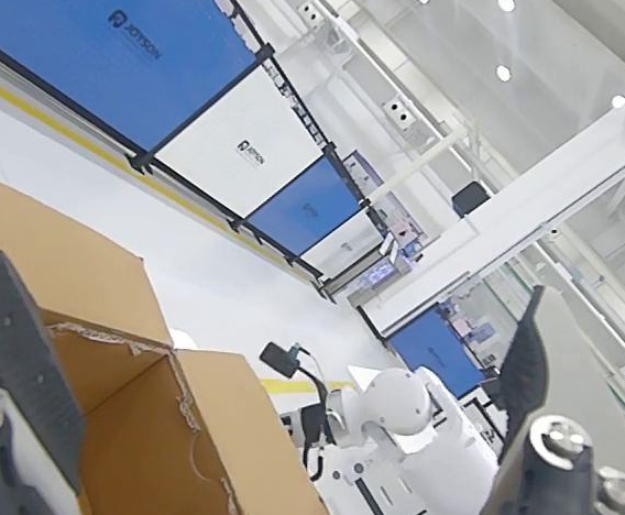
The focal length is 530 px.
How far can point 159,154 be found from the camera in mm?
3420

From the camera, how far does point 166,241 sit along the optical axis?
3.05 m

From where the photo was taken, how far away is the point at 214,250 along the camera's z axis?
3.70 metres

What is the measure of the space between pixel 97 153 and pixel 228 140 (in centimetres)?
104.8

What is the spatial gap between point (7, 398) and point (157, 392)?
1.568 ft

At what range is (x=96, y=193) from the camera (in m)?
2.60

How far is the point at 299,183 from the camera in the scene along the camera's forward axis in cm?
453.4

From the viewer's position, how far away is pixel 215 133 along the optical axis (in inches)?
140.59

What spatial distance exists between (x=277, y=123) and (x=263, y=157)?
0.33 meters

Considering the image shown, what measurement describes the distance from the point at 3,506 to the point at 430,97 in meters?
7.28

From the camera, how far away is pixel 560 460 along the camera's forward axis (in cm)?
7.9

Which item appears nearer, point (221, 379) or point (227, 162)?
point (221, 379)

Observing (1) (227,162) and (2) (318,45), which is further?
(2) (318,45)

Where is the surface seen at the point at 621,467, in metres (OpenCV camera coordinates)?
(0.049, 0.033, 0.084)

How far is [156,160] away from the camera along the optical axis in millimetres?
3455

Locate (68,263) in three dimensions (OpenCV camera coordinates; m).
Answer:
(-0.221, 0.005, 0.460)

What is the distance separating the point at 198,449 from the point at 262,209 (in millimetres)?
4110

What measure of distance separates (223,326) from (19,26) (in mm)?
1833

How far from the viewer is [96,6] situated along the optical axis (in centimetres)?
241.7

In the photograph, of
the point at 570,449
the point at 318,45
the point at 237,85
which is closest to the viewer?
the point at 570,449

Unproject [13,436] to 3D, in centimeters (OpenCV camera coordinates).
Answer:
(-4.5, 2.7, 7.5)

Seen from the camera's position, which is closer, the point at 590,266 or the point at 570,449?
the point at 570,449

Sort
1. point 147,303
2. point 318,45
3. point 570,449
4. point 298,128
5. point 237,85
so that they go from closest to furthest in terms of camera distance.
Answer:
point 570,449 < point 147,303 < point 237,85 < point 298,128 < point 318,45
